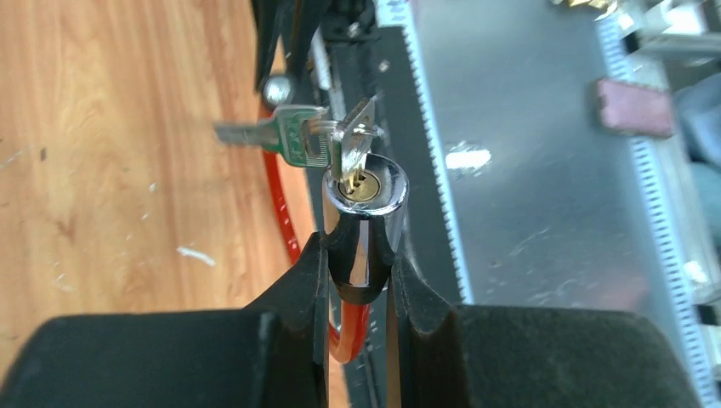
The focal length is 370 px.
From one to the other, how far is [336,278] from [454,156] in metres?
0.342

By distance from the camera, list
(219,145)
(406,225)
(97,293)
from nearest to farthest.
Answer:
(97,293)
(219,145)
(406,225)

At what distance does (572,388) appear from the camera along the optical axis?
31mm

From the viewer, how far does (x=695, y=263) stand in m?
0.558

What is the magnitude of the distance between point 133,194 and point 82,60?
0.127 m

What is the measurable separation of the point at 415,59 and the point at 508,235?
238 mm

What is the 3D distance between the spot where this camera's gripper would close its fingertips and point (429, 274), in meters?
0.263

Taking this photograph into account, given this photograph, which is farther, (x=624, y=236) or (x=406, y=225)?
(x=624, y=236)

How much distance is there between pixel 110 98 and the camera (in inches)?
12.66

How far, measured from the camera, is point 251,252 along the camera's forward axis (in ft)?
1.120

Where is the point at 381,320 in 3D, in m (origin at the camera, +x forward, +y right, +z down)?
(0.375, 0.015, 0.115)

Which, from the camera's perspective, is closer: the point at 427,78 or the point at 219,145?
the point at 219,145

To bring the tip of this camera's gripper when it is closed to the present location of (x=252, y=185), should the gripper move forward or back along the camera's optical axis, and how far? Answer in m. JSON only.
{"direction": "forward", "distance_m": 0.202}

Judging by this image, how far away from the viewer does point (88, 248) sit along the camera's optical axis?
29.8 cm

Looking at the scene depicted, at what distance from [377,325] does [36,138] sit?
0.342m

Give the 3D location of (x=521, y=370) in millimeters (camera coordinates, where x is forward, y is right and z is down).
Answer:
(32, 13, 14)

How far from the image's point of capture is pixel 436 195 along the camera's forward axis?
0.416 meters

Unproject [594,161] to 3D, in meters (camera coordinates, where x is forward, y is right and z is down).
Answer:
(0.515, 0.322, -0.065)

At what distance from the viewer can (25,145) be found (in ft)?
0.967

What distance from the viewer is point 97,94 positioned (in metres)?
0.318

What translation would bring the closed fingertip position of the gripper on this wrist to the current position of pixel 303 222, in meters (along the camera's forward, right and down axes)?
(0.214, -0.062, -0.004)

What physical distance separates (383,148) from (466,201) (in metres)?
0.117

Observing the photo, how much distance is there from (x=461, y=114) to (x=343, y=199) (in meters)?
0.374

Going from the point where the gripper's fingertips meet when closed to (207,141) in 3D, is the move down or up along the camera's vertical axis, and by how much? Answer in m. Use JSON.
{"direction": "up", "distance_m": 0.081}

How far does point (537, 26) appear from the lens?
520 millimetres

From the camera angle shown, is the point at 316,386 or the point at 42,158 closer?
the point at 316,386

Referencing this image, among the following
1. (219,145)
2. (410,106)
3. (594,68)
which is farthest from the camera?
(594,68)
